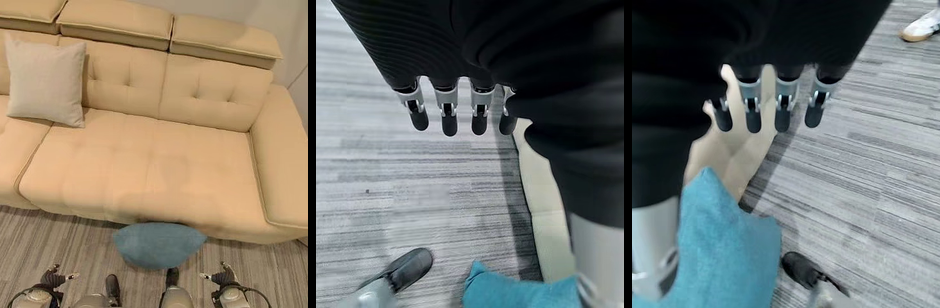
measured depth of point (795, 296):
51.0 cm.
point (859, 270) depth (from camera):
52.2 cm.
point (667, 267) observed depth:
6.6 cm.
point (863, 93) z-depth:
82.1 cm.
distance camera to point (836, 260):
53.7 cm.
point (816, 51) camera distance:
8.0 cm.
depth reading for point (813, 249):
55.6 cm.
